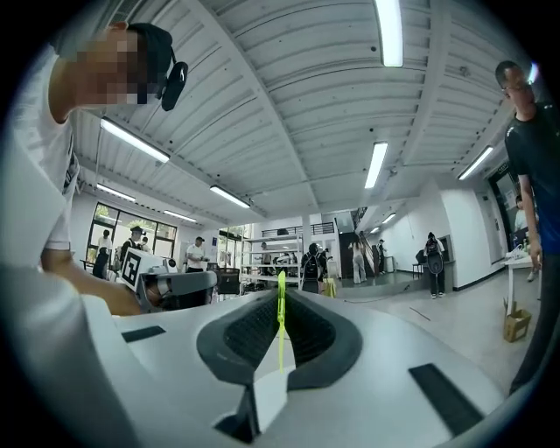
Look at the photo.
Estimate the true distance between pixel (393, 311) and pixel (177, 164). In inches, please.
203.4

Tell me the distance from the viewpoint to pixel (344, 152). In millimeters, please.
2133

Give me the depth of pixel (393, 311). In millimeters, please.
1902

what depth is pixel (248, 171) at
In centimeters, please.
265.2

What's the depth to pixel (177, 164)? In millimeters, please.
2013

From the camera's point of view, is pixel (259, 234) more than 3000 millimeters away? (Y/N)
Y

